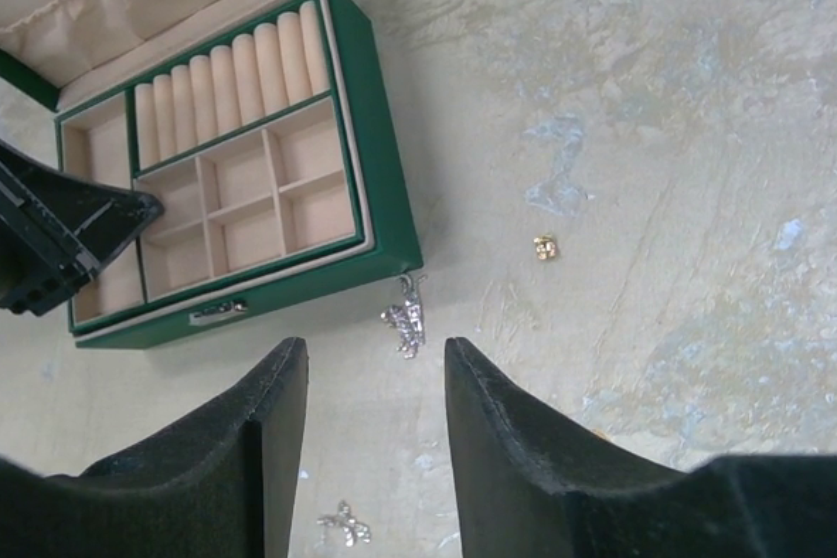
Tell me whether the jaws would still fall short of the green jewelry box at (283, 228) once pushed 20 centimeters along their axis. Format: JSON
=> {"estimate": false}
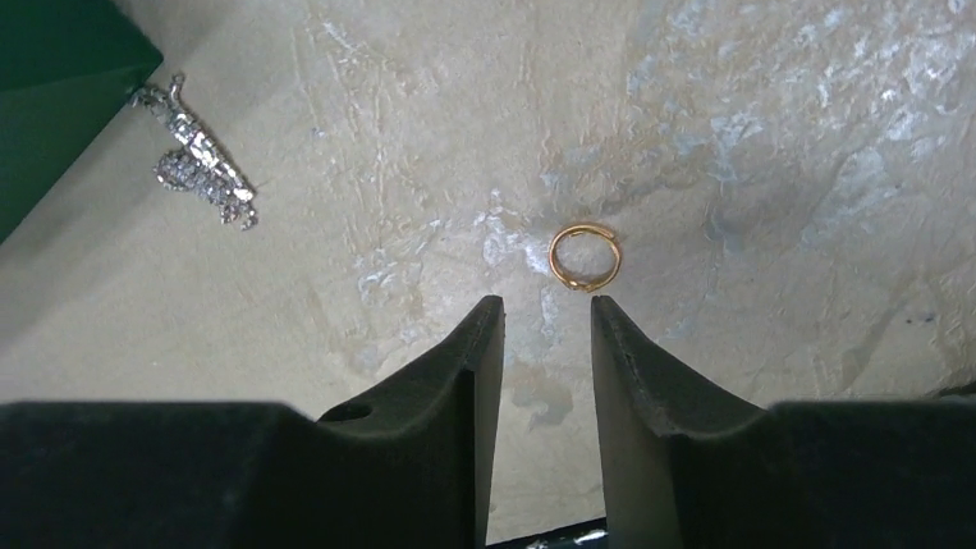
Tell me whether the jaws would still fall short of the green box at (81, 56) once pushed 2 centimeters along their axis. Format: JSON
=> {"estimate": true}
